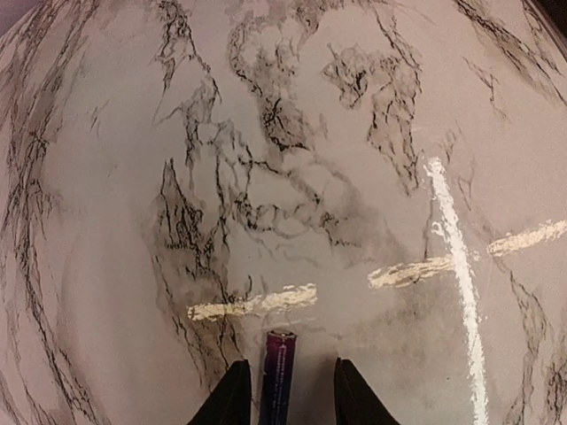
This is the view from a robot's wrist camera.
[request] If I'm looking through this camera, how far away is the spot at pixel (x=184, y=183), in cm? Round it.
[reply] About 12 cm.
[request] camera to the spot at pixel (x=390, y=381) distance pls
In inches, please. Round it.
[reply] About 4 in.
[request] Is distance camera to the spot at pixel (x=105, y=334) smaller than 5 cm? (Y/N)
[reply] N.
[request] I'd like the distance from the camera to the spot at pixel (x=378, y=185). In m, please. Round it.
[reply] About 0.11 m.
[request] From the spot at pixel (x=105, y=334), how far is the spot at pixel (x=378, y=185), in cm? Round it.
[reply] About 14 cm.
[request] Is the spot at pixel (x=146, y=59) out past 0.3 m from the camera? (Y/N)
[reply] N.
